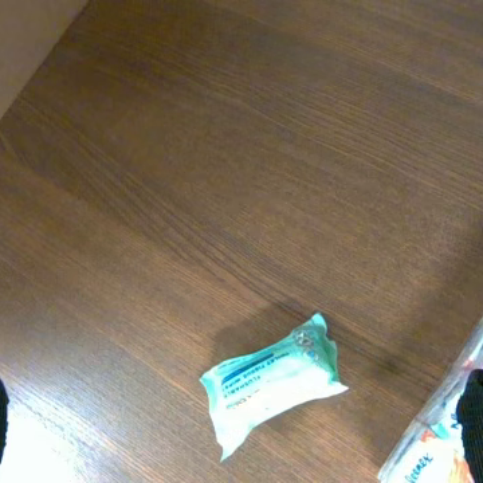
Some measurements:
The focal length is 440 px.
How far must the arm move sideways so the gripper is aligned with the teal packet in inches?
right 0.5
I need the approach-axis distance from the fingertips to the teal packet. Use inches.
7.3
